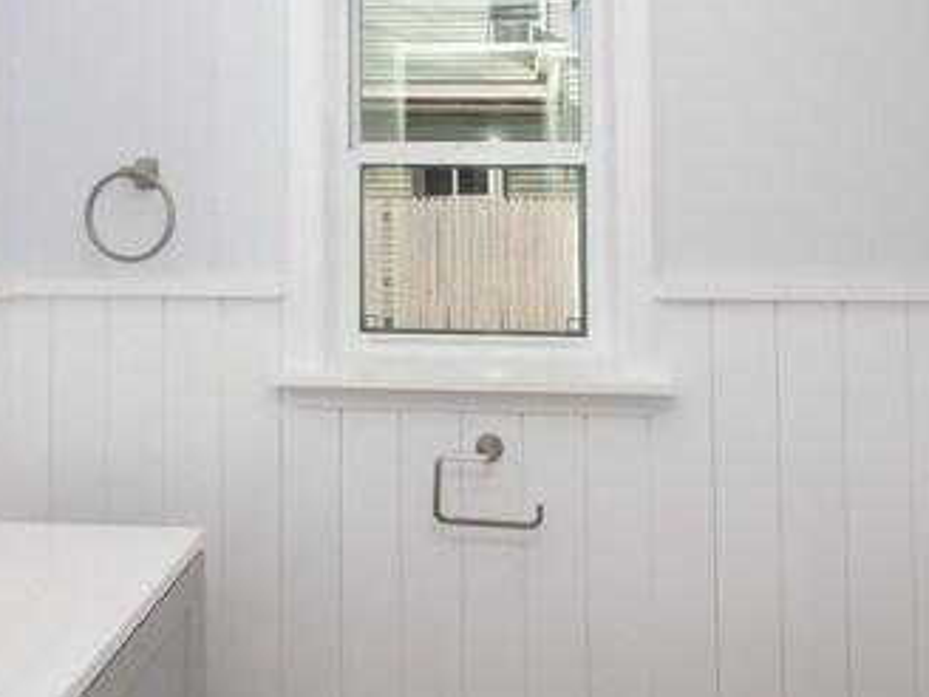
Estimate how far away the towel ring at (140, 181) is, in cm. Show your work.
Edges: (136, 158), (136, 264)
Real span ≈ 21.6 cm
Apparent span = 264 − 158 = 106 px
Focal length ≈ 800 px
Distance = focal length × real span ÷ apparent span = 800 × 21.6 ÷ 106 = 163.0 cm
